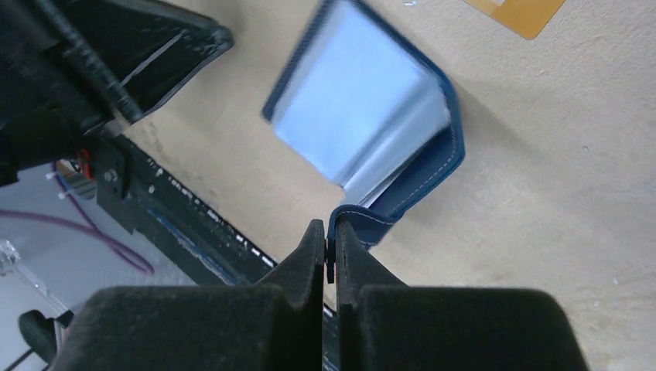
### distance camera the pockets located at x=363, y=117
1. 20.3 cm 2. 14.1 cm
1. 20.3 cm

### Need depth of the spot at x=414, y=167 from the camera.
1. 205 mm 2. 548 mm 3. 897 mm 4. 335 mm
1. 205 mm

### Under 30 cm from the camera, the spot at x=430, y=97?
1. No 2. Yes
2. Yes

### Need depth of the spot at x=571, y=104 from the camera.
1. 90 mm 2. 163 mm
2. 163 mm

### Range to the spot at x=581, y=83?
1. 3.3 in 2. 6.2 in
2. 6.2 in

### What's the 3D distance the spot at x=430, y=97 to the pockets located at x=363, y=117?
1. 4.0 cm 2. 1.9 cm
1. 4.0 cm

